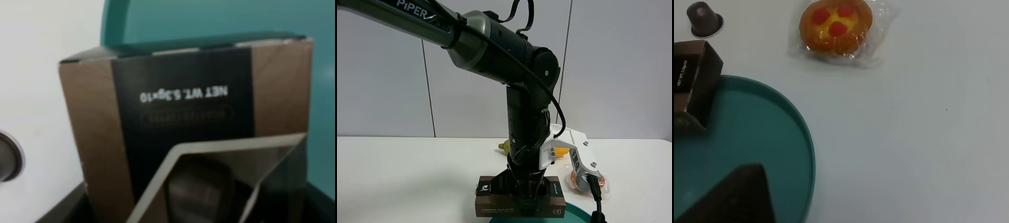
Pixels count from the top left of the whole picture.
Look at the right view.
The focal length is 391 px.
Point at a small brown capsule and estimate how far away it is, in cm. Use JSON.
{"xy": [704, 19], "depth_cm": 48.6}
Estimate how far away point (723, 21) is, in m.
0.513
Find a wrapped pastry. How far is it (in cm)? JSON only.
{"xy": [836, 27], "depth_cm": 44.1}
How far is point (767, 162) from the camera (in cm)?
37.2
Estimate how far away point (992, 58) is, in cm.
44.7
